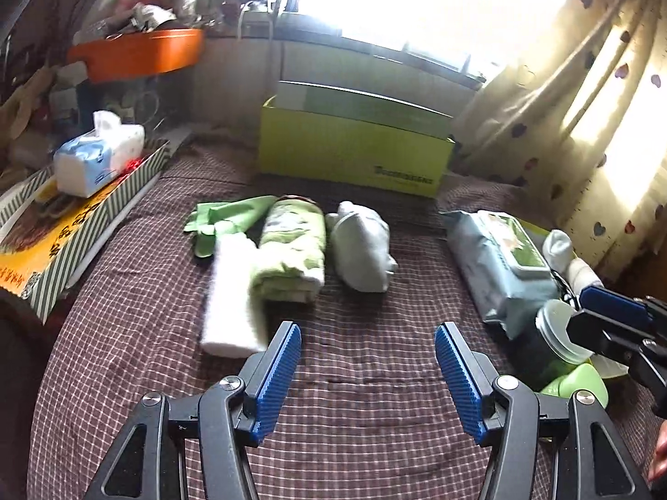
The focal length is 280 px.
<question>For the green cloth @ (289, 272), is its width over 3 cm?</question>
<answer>Yes</answer>
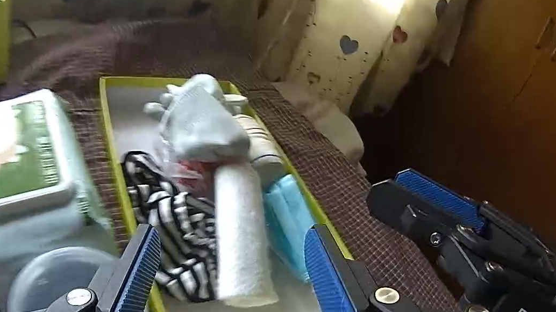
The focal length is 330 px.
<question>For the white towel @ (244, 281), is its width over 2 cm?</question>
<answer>Yes</answer>
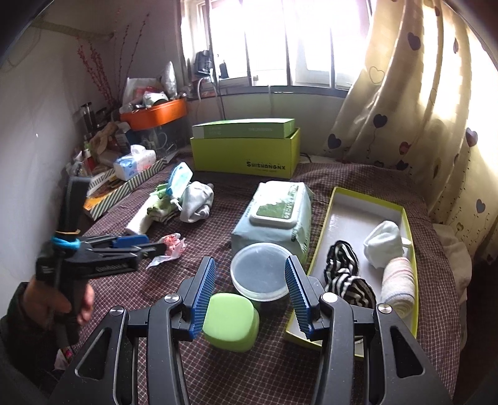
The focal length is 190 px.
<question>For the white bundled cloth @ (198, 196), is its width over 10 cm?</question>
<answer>No</answer>
